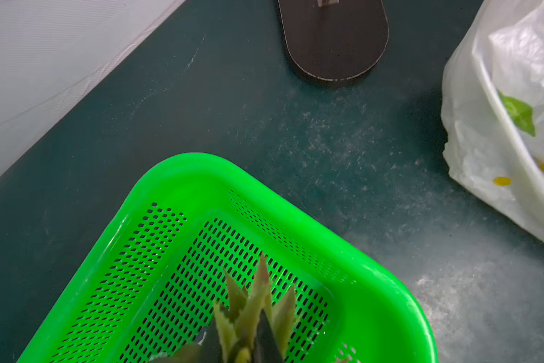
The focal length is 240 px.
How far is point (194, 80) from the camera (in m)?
0.318
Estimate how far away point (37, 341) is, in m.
0.195
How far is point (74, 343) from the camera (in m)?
0.217
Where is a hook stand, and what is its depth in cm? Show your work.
Position in the image: (335, 41)
Edge pixels: (282, 37), (388, 37)
Size in pixels = 388 - 282 = 106 px
Real size: about 12.3 cm
Depth = focal length * real size / size in pixels = 240 * 12.3 / 106 = 27.8 cm
